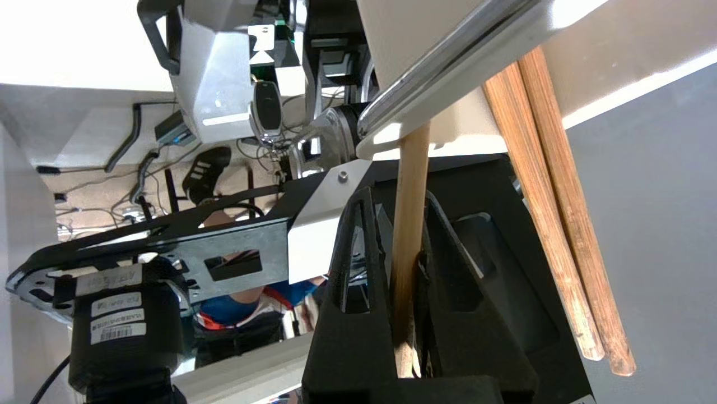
Along the camera's viewing axis, the spot at (345,191) is thirty-six centimetres out.
The spot at (145,304) appears at a camera distance of thirty-two centimetres.
For the spot at (39,56) versus the spot at (127,299), the deeper object is the spot at (39,56).
Looking through the camera, the spot at (151,70) is about eighty-seven centimetres away.
